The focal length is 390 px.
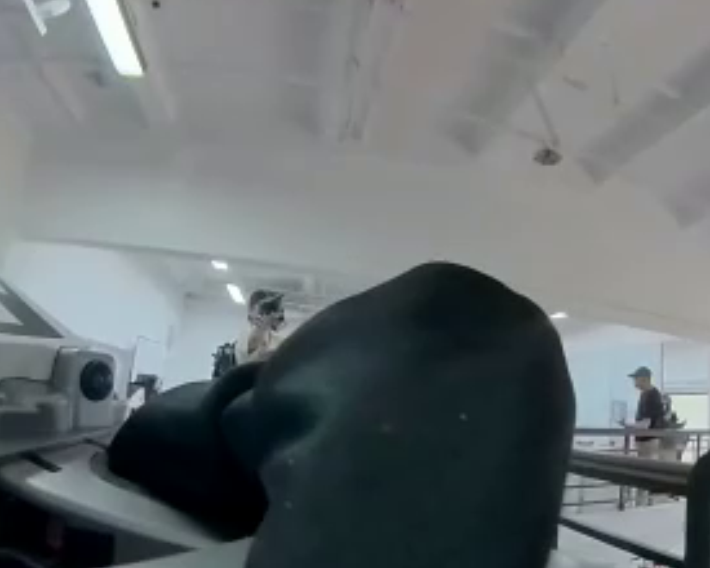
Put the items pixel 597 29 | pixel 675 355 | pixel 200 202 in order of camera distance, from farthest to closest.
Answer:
pixel 675 355 > pixel 200 202 > pixel 597 29

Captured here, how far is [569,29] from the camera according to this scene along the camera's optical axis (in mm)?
2165

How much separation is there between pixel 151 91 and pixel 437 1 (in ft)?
7.20

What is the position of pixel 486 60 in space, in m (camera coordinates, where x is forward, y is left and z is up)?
(2.638, -0.938, 1.676)

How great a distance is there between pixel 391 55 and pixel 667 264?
3.69 m

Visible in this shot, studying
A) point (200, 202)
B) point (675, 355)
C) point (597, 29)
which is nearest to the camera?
point (597, 29)

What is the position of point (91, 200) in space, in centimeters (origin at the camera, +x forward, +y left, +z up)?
(304.2, 223.9, 75.0)

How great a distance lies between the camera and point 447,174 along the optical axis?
3.52 metres

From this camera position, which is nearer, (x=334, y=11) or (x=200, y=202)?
(x=334, y=11)

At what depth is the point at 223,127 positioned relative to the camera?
333.8 centimetres

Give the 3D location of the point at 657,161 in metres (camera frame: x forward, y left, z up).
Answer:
(3.197, -2.942, 1.298)

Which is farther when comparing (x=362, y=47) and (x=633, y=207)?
(x=633, y=207)

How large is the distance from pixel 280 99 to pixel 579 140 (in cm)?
272.3

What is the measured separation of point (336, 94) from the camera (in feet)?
9.59

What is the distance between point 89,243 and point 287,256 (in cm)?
168.9

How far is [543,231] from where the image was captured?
3537 mm

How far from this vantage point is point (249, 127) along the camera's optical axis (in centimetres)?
336.9

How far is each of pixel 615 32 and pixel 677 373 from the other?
4.07m

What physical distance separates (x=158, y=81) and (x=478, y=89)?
2474 millimetres

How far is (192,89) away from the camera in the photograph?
3.00 meters

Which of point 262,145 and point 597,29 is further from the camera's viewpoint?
point 262,145

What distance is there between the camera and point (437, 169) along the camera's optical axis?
3514 millimetres

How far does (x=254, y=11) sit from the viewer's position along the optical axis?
2340 millimetres
